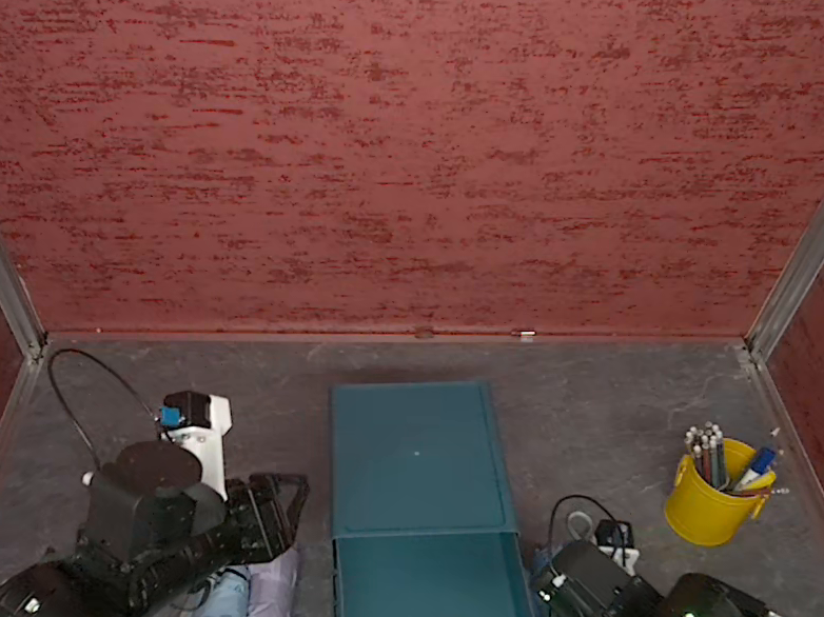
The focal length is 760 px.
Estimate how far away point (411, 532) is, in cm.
75.9
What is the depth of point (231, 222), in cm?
109.5
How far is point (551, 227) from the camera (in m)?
1.105
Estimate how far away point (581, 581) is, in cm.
60.0
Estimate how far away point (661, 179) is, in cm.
104.6
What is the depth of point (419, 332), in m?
1.265
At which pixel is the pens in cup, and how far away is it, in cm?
(706, 441), 89.4 cm
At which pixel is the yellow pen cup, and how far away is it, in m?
(707, 514), 0.951 m
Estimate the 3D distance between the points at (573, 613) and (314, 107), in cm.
68.4
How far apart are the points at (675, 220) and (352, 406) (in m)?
0.585
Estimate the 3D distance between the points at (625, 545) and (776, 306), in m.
0.687
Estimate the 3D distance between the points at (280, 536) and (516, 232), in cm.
67.9
